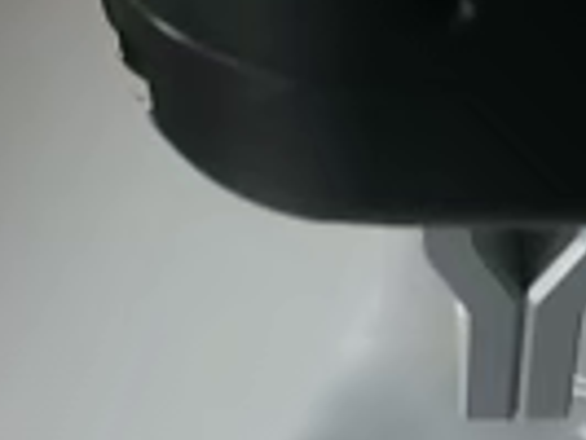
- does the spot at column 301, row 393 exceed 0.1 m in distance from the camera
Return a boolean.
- True
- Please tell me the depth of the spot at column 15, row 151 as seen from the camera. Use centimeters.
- 33.8 cm
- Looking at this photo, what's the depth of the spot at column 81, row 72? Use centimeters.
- 34.5 cm
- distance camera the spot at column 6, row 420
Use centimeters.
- 28.3 cm
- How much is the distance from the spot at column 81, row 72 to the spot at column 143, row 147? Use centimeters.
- 3.8 cm
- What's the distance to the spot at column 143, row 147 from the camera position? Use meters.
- 0.317 m
